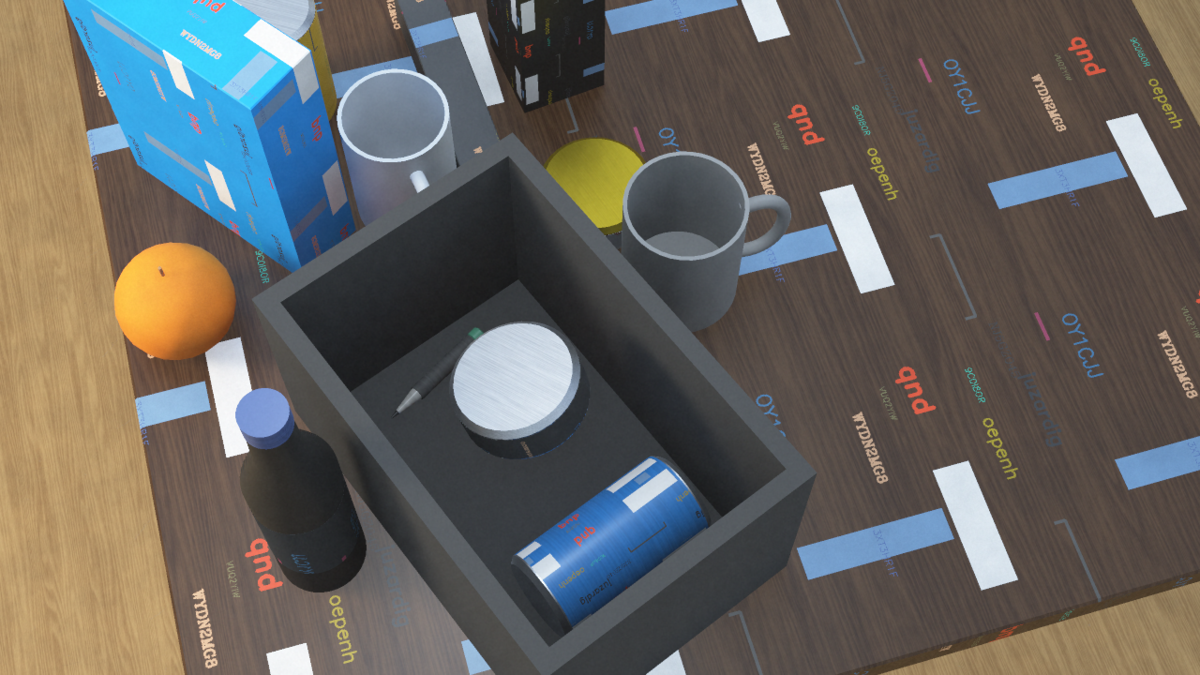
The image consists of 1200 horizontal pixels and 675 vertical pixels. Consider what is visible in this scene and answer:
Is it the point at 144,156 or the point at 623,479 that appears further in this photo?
the point at 144,156

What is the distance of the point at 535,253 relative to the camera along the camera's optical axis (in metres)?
1.143

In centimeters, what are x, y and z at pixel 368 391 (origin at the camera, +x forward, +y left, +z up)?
(117.7, 16.4, -3.8)

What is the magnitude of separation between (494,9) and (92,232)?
122.5 cm

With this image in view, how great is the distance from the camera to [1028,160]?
4.166 ft

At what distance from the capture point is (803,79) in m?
1.302

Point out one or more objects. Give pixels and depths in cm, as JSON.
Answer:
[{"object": "can", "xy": [519, 390], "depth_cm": 102.6}, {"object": "marker", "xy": [437, 372], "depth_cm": 117.1}]

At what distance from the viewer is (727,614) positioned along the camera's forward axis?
1.109 meters

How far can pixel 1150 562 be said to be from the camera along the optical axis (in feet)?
3.696

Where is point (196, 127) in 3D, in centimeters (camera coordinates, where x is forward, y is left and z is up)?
(110.9, 27.0, 14.0)

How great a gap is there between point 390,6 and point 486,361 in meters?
0.415

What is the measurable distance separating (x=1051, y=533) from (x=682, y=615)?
0.284m

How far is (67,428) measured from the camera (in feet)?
7.106

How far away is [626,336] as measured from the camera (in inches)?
42.52

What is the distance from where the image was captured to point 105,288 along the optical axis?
2.259 m

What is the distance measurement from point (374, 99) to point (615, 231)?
19.7 centimetres

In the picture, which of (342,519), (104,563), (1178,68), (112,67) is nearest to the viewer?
(342,519)

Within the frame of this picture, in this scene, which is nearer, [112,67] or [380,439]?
[380,439]
